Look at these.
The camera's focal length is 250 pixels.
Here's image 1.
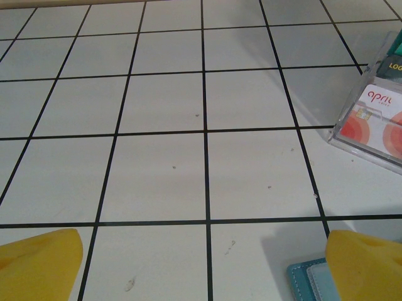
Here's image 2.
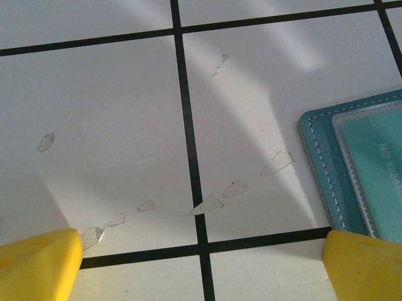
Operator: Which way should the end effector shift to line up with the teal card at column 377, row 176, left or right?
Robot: right
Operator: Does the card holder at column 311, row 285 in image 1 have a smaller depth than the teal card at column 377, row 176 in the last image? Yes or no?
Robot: no
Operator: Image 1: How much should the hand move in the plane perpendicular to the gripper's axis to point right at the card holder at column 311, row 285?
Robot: right by 82 mm; down by 99 mm
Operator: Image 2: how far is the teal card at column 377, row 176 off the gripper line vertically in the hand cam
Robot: up by 21 mm
